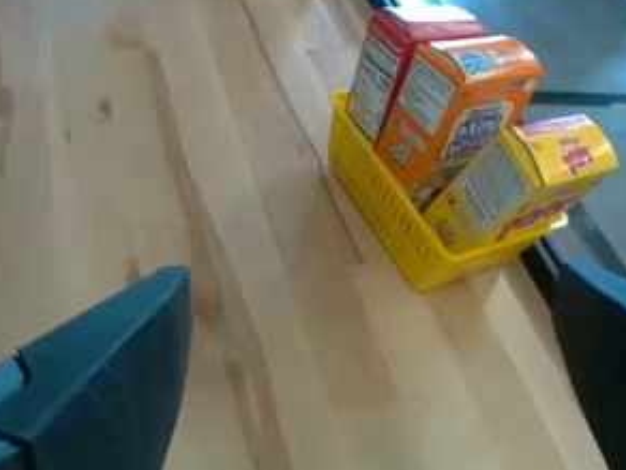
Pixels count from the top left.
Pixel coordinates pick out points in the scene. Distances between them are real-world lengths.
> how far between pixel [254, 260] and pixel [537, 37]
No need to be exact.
2406 mm
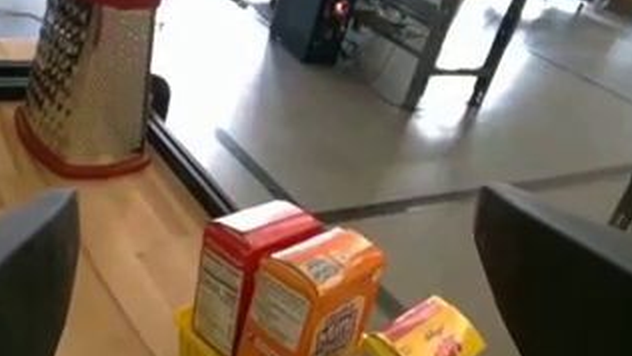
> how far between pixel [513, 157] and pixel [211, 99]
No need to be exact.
1521 mm
